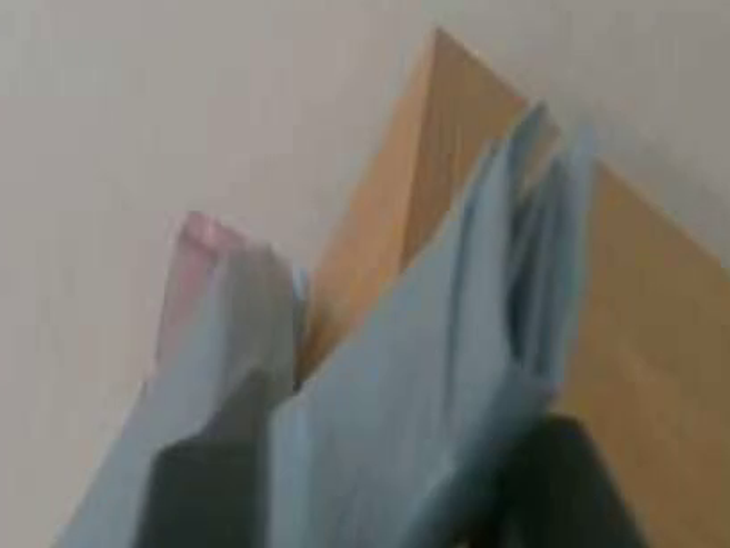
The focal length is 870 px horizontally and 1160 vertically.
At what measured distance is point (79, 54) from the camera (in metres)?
0.417

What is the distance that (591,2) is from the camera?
388 mm

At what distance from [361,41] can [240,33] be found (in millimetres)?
57

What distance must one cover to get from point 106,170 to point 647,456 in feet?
1.008

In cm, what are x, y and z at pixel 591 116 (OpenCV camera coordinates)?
(10.0, -5.2, 40.3)

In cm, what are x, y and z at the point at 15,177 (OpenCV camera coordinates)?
(-18.2, -3.8, 44.1)

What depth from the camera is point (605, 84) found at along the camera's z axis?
39.8 cm

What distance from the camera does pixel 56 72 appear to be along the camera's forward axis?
1.378 feet

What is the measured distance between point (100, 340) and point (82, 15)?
0.133m

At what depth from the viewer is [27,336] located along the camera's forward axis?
0.470 metres

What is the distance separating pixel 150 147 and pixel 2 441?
177mm

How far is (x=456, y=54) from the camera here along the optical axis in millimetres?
362

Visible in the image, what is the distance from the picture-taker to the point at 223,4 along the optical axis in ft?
1.320

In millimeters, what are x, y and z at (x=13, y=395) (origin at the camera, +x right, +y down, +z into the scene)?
(-204, 53, 485)

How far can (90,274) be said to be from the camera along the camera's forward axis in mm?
454

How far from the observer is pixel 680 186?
0.410 m
